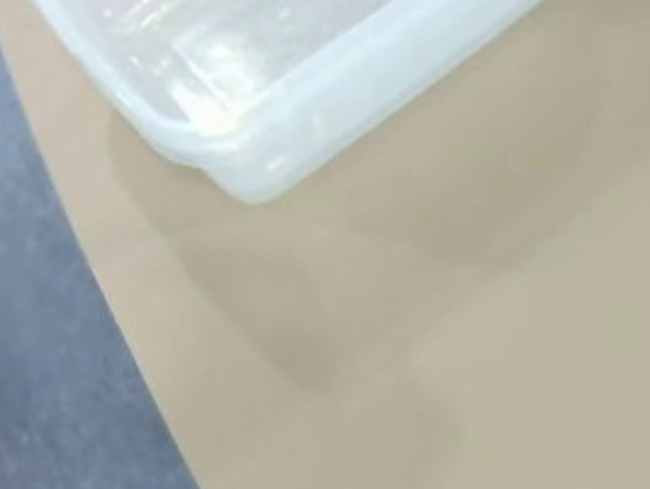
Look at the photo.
In this image, the depth of pixel (415, 229) is roughly 462 millimeters.
The camera sees pixel (536, 273) at a depth of 443 millimeters.
Of the two, pixel (376, 336) and pixel (385, 10), the one nearest the camera is pixel (385, 10).
distance from pixel (130, 161) to pixel (380, 317) is roughly 173 millimeters
Pixel (415, 229) and pixel (385, 10) are 129 millimeters apart.
Straight-line distance, pixel (164, 205) to pixel (376, 336): 141 millimeters.
